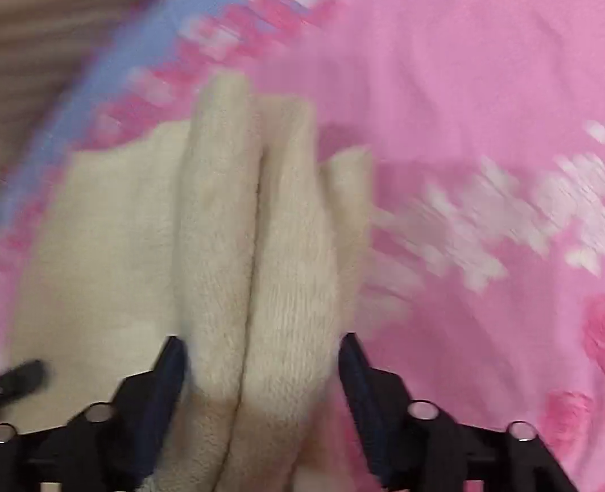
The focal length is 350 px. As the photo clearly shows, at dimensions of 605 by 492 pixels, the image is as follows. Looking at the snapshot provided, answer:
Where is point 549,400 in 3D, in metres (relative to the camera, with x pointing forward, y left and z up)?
(0.131, -0.126, -0.074)

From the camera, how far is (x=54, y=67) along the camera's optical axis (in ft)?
1.609

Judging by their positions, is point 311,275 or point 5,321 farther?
point 5,321

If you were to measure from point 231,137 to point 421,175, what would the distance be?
4.26 inches

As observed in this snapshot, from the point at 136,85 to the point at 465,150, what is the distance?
36.8cm

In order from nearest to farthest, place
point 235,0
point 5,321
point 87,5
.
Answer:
1. point 235,0
2. point 87,5
3. point 5,321

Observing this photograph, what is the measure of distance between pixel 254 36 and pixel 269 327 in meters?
0.270

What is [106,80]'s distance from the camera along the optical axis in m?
0.409

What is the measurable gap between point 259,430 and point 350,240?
0.085m

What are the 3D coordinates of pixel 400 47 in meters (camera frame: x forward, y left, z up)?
(0.204, -0.069, 0.133)

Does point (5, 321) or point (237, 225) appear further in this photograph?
point (5, 321)

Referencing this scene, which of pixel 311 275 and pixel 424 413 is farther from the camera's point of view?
pixel 311 275

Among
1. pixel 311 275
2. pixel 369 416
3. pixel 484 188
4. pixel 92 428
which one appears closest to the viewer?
pixel 92 428

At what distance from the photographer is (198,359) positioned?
0.109 metres

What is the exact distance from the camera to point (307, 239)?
0.124 m

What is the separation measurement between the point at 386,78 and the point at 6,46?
62.7cm

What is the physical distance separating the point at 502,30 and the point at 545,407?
0.723 ft

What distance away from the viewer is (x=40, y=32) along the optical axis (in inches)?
15.17

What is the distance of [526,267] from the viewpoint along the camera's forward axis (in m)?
0.151

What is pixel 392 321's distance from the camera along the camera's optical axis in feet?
0.589

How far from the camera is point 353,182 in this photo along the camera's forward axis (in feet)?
0.515

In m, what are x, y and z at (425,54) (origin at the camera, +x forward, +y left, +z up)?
(0.194, -0.083, 0.123)

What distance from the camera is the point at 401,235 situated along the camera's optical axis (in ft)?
0.607
